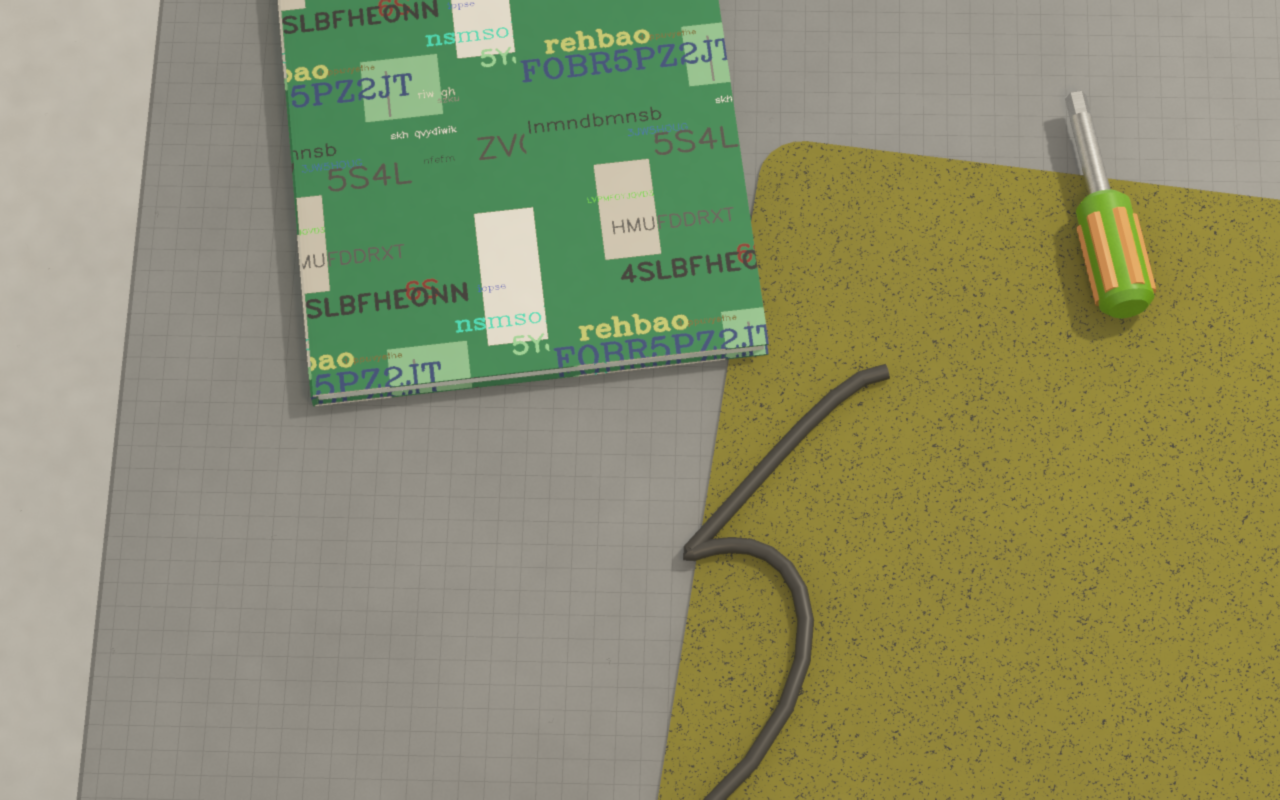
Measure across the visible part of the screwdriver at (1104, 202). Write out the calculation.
Real size ≈ 2.0 cm
Edge pixels: (1076, 210), (1128, 197)
Size in the image = √((1128 − 1076)² + (210 − 197)²) = 54 px
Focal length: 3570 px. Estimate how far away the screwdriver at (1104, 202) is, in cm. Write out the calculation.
Depth = focal length × real size / size in the image = 3570 × 2.0 / 54 = 132.2 cm
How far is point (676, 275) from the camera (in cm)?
133.8
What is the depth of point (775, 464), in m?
1.308
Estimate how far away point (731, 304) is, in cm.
133.2
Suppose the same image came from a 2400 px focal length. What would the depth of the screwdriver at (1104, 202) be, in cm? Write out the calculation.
Depth = focal length × real size / size in the image = 2400 × 2.0 / 54 = 88.9 cm
